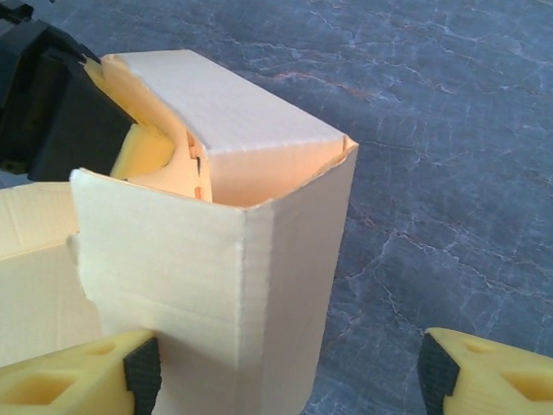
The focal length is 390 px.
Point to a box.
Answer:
(17, 284)

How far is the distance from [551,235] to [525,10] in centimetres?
21.3

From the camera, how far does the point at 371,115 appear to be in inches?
11.14

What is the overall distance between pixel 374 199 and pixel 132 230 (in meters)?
0.19

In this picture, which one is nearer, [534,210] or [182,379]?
[182,379]

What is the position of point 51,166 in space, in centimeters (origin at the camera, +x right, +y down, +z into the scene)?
(-10.8, -2.0, 18.7)

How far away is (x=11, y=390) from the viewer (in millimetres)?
67

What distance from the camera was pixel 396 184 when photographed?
0.25 m

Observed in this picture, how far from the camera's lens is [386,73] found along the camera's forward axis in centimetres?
30.1

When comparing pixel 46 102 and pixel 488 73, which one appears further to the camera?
pixel 488 73

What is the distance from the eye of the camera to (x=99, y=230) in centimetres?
8.8

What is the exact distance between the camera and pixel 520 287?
0.706 ft

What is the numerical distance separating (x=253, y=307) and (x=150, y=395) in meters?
0.03

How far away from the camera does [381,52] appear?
312 mm

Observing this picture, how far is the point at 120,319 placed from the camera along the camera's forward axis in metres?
0.10

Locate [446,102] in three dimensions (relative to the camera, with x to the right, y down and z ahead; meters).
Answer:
(0.127, -0.078, 0.282)

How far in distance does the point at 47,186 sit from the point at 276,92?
0.18 metres

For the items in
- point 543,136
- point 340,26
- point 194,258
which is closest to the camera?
point 194,258
